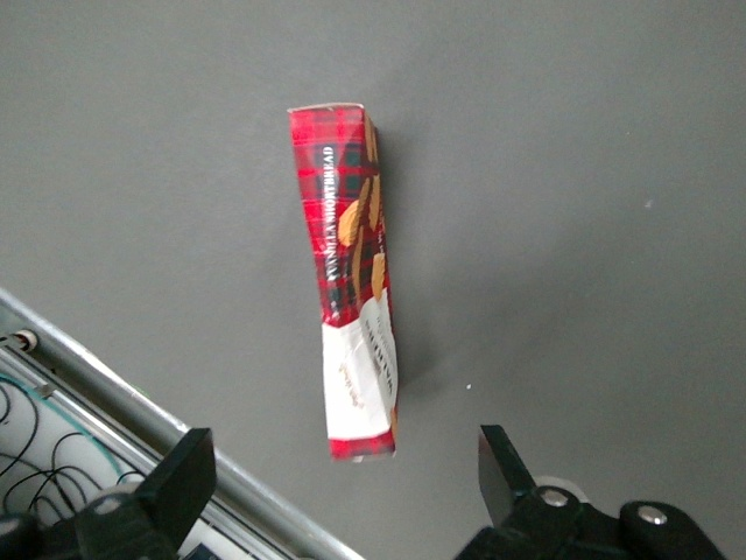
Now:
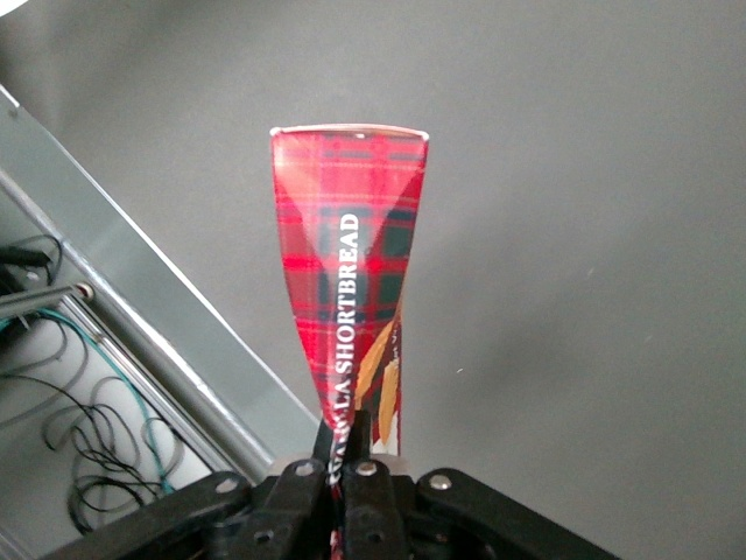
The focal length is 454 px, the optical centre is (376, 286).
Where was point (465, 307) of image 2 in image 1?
[464, 290]
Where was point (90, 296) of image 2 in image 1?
[32, 344]
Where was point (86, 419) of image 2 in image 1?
[51, 486]
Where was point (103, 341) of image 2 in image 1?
[53, 394]
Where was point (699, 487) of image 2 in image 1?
out of view
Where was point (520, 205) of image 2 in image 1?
[524, 120]
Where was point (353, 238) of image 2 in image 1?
moved
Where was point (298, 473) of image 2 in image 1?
on the gripper
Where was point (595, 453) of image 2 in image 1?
[689, 474]
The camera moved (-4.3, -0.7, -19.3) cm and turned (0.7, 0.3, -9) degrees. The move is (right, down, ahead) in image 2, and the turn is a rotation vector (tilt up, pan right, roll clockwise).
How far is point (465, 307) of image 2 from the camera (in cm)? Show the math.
Same point in image 1: (464, 290)
Lens distortion: small
Without the rotation = (464, 290) rotated by (-0.7, -0.3, 9) degrees = (459, 309)
Parallax in x = 459 − 465 = -6 px, too small to triangulate
Depth ≈ 56.2 cm
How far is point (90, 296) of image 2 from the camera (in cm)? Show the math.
Same point in image 1: (32, 344)
Lens distortion: small
Without the rotation = (32, 344) rotated by (-0.7, -0.3, 9) degrees = (23, 295)
Parallax in x = 23 − 90 = -67 px
Pixels from centre = 23 − 376 = -353 px
Depth = (focal length × move right − pixels from centre × move ahead) / parallax = (454 × (-4.3) − (-353) × (-19.3)) / (-67) = (-1952.2 − 6812.9) / (-67) = -8765.1 / (-67) = 130.8 cm
